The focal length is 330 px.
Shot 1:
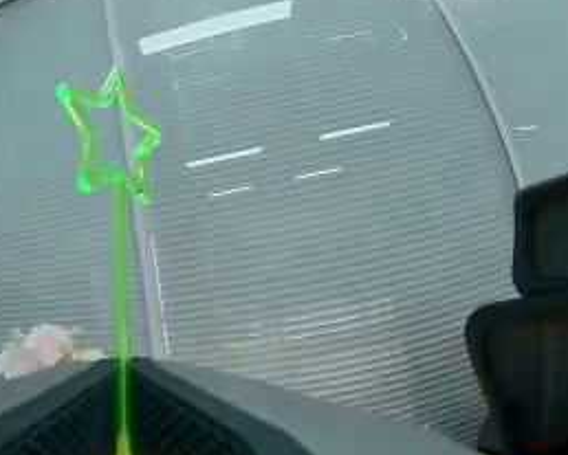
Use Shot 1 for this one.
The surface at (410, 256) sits 37.8 inches from the camera.
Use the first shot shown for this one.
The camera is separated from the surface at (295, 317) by 35.4 inches.
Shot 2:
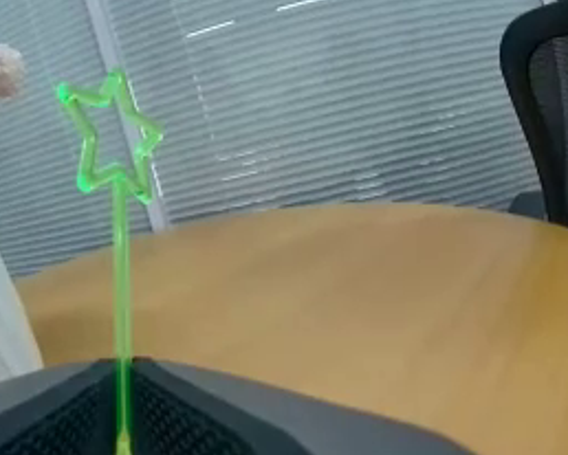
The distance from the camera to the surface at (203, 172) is 29.3 inches.
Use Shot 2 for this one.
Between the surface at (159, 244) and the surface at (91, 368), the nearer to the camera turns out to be the surface at (91, 368).
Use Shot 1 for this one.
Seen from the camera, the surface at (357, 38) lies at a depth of 40.6 inches.
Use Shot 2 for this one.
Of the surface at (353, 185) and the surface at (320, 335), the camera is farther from the surface at (353, 185).
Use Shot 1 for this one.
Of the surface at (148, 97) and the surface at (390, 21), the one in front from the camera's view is the surface at (148, 97).
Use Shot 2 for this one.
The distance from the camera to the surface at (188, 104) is 27.2 inches.
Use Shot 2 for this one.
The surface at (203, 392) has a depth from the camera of 3.5 inches.
